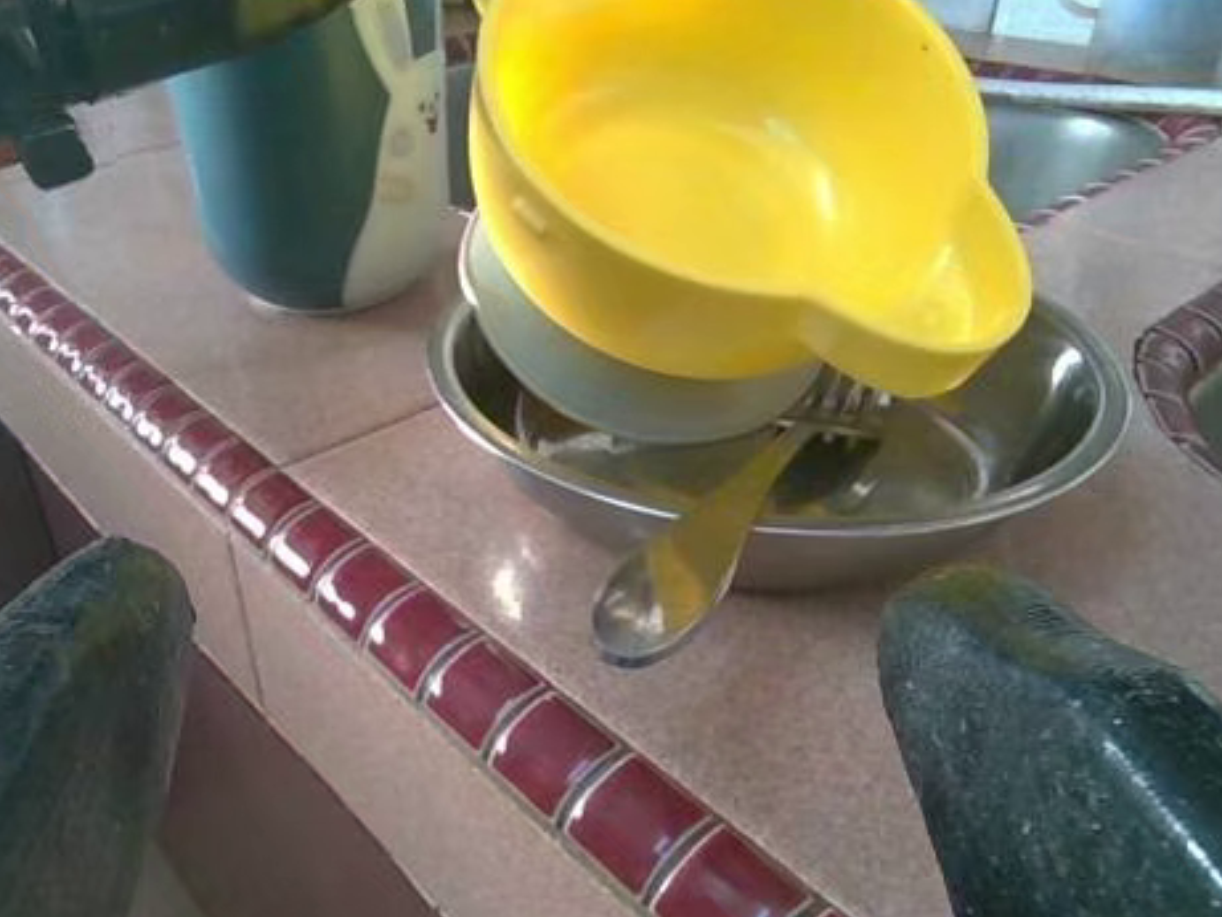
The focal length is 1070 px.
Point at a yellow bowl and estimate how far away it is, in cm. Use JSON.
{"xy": [730, 133], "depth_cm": 25.5}
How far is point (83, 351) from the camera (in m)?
0.324
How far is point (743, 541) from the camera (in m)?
0.171
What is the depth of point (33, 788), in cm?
6.4
